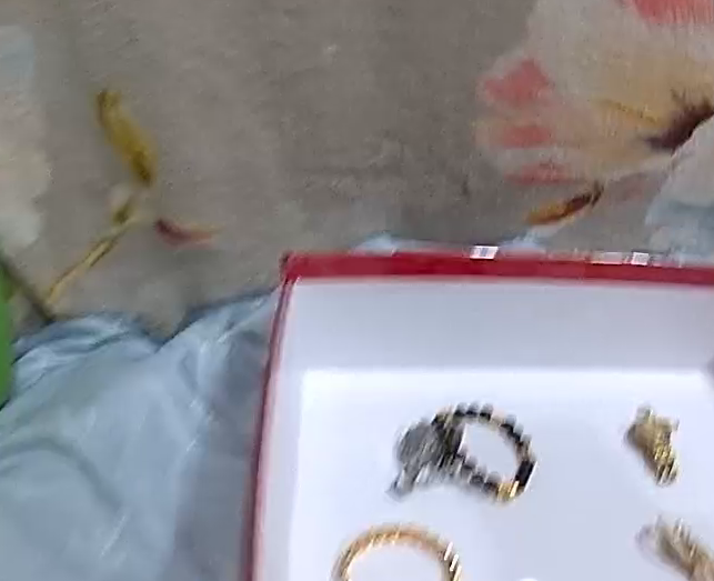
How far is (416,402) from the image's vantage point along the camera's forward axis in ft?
1.385

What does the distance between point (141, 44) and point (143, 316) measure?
0.214 meters

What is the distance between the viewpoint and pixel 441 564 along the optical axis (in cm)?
32.4

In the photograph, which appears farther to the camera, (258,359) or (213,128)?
(258,359)

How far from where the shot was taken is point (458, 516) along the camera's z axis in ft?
1.148

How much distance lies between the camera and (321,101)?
40.4cm

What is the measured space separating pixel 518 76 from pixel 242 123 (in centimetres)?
16.8

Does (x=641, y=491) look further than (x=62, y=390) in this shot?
No

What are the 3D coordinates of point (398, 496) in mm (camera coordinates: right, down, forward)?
(23, 111, 361)

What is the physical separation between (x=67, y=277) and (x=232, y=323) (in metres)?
0.129

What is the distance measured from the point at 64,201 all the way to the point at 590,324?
1.158ft

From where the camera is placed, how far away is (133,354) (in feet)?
1.444

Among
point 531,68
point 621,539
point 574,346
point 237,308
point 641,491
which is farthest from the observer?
point 237,308

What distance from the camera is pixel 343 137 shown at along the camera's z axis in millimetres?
423

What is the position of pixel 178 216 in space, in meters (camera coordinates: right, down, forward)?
(-0.117, -0.052, 0.443)

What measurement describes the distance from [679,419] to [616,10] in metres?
0.260

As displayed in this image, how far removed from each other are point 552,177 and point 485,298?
102 millimetres

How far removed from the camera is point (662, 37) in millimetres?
370

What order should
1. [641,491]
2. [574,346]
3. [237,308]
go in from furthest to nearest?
[237,308] → [574,346] → [641,491]

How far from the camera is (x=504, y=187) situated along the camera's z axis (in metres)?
0.450

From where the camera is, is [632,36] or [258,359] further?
[258,359]

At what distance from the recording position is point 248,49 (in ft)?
1.236

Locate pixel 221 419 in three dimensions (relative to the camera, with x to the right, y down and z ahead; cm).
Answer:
(-8.1, 7.6, 40.0)
